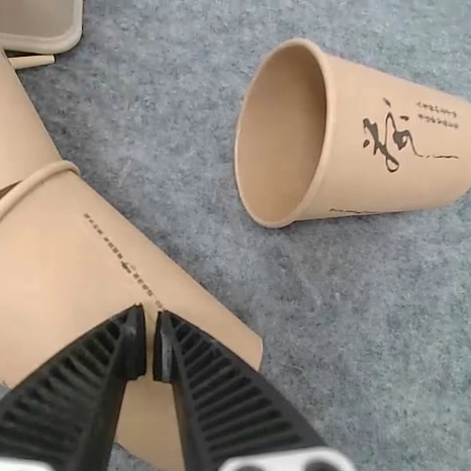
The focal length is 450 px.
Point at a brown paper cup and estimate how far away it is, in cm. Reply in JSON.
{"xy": [341, 136], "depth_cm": 15.0}
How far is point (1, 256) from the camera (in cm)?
12.4
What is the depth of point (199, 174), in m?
0.21
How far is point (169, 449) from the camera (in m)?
0.14
